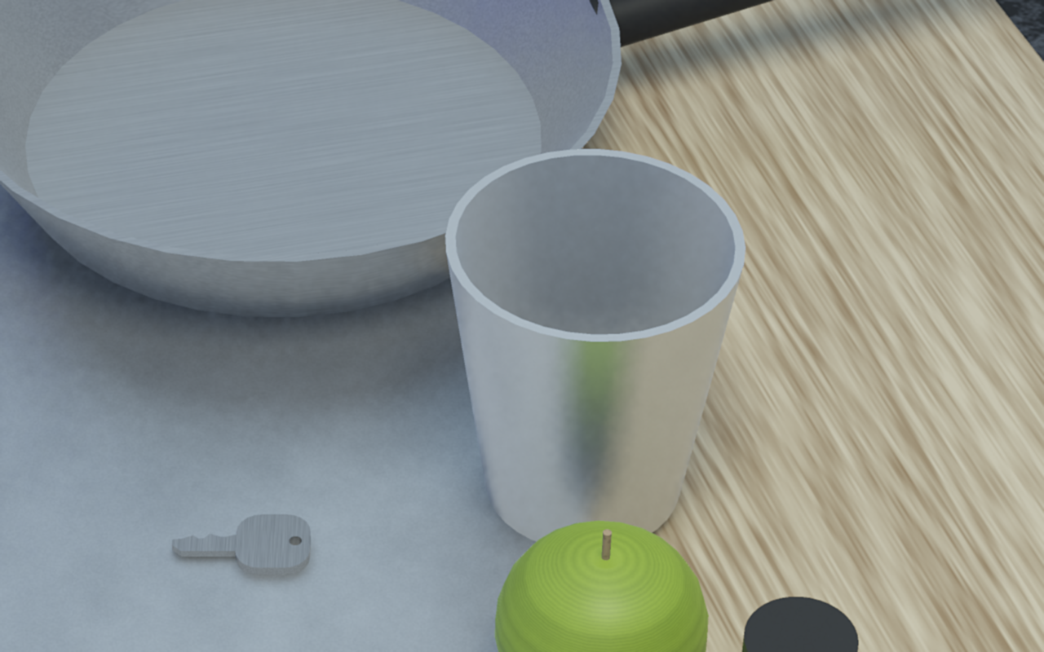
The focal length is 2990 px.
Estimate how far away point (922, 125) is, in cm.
110.6
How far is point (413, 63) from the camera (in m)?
1.115
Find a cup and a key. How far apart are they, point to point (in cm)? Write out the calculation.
Cup: at (594, 276), depth ≈ 94.6 cm
Key: at (257, 544), depth ≈ 92.7 cm
Gap in the image plane ≈ 13.4 cm
Depth gap = 94.6 − 92.7 = 1.9 cm
Distance = √(gap in the image plane² + depth gap²) = √(13.4² + 1.9²) = 13.5 cm
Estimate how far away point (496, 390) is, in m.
0.893
